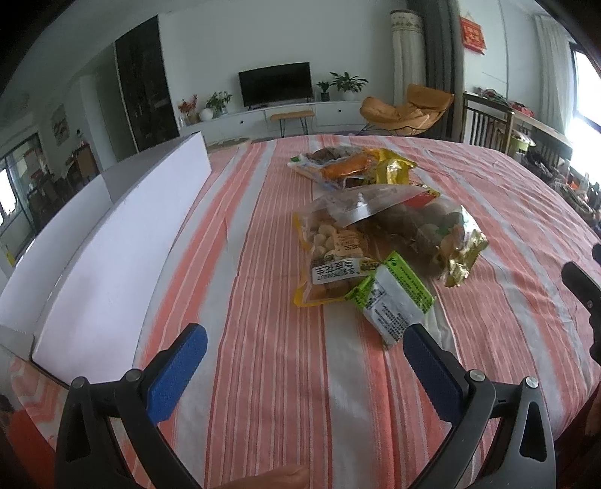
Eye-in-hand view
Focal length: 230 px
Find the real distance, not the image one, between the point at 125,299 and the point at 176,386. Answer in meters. Roughly 0.172 m.
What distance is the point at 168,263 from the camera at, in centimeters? Somewhere near 26.7 cm.
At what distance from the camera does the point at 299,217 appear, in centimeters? The camera is 29.6 cm from the point at 299,217.
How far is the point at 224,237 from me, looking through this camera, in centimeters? I'd say 29.2 cm.
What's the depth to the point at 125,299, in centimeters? Roughly 18.2 cm from the viewpoint.
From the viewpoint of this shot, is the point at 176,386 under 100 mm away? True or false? true
